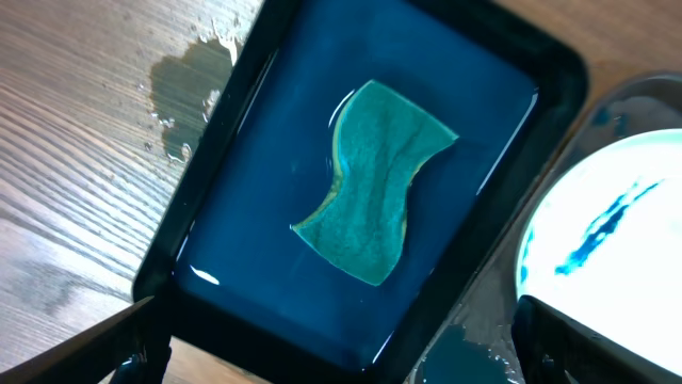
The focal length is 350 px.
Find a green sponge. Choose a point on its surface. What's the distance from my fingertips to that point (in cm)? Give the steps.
Where the fingertips would meet: pixel (337, 315), depth ≈ 9.5 cm
Green sponge: pixel (389, 137), depth ≈ 20.8 cm
Forward = object depth - fingertip depth = 20.8 - 9.5 = 11.3 cm
Right of the fingertips ≈ 3.0 cm
Down from the fingertips ≈ -6.7 cm
Distance = √(forward² + right² + down²) = √(11.3² + 3.0² + (-6.7)²) = 13.5 cm
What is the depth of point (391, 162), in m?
0.211
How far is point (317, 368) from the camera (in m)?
0.260
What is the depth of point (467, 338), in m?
0.263
